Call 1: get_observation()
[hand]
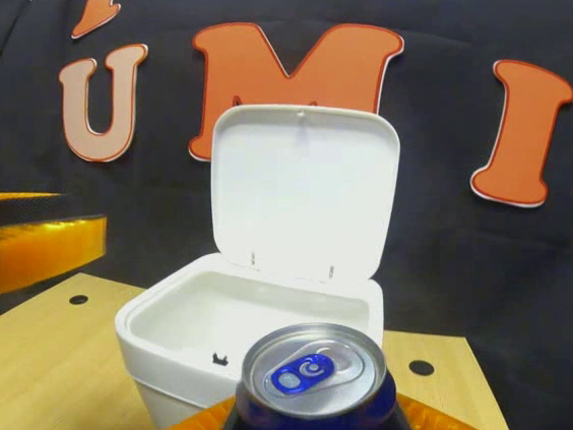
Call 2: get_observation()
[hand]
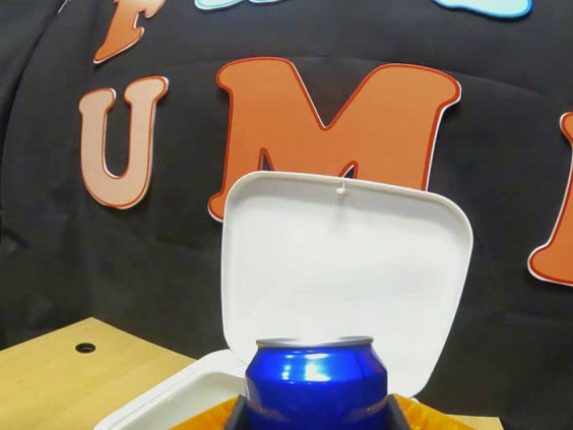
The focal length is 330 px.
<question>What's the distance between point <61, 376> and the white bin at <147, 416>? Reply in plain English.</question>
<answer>Just about 20.2 inches.</answer>
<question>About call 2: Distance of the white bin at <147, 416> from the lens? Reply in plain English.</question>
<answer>I'd say 7.3 inches.</answer>
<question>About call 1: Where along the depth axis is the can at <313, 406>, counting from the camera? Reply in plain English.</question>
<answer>It's 3.7 inches away.</answer>
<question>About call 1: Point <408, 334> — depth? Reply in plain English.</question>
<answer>Point <408, 334> sits about 25.1 inches away.</answer>
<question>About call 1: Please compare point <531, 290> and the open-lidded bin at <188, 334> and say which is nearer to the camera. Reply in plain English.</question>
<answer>the open-lidded bin at <188, 334></answer>
